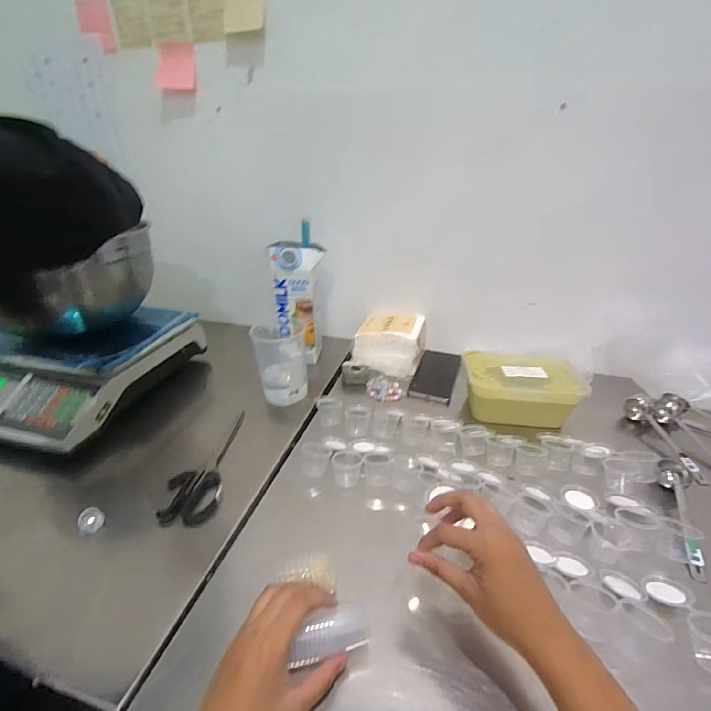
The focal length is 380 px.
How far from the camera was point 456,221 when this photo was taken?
2.447 feet

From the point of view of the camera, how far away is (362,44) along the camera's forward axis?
63.4cm

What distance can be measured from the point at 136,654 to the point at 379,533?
0.912 ft

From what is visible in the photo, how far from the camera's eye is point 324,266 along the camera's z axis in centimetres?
85.2

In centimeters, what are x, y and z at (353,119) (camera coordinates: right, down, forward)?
(-0.4, -44.5, 70.7)

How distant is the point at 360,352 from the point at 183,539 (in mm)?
396

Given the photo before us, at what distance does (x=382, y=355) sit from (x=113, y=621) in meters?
0.500

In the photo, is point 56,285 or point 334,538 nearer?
point 334,538

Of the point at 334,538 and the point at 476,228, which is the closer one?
the point at 334,538

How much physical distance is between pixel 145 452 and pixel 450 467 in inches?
20.05

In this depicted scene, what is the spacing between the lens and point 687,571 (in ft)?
1.268

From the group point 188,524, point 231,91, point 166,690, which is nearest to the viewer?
point 166,690

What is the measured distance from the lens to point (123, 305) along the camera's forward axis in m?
0.635

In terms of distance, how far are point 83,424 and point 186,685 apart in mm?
348

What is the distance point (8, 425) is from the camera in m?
0.524

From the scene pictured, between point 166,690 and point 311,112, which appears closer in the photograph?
point 166,690

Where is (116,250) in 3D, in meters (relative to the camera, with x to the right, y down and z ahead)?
(-0.371, -0.163, 0.584)

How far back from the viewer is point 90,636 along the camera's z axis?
0.348m

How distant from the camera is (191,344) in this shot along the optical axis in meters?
0.716

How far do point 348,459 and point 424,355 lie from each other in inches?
12.87

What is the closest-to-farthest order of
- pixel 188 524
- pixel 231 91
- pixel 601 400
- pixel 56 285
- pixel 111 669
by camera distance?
pixel 111 669
pixel 188 524
pixel 56 285
pixel 601 400
pixel 231 91

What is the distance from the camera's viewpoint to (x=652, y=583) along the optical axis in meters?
0.366

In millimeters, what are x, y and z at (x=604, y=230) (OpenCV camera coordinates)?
(435, -219, 656)
